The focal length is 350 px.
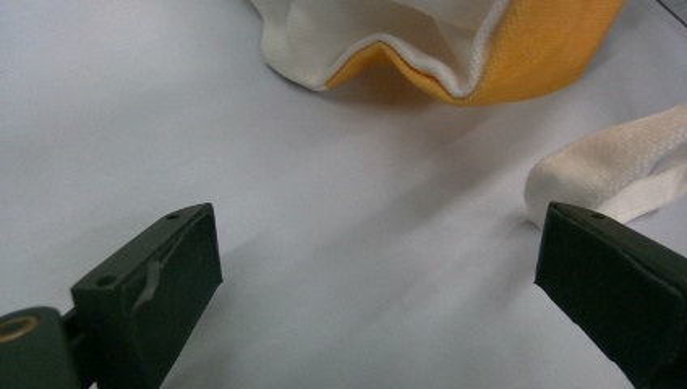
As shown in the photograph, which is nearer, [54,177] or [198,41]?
[54,177]

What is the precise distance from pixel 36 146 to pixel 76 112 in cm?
1.7

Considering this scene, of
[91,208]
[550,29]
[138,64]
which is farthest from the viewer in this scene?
[138,64]

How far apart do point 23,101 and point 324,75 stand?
10.7 centimetres

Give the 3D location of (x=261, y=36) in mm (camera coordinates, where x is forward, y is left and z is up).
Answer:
(152, 36, 69)

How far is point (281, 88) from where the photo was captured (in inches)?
5.83

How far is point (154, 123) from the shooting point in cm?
13.0

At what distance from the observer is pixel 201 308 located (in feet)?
0.271

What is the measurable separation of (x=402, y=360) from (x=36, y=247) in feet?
0.393

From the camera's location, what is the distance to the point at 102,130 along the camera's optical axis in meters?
0.124

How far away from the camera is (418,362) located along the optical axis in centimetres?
11.7

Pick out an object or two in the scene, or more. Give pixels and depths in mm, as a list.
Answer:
- white strap [616,166]: 85 mm

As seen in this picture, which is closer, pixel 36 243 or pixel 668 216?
pixel 36 243

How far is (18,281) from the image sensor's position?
10.2 centimetres

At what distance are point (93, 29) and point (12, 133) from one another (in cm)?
5.2

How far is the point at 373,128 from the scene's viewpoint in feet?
0.491

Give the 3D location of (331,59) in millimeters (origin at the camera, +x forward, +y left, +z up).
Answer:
(138, 5, 53)

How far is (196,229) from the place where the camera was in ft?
0.258
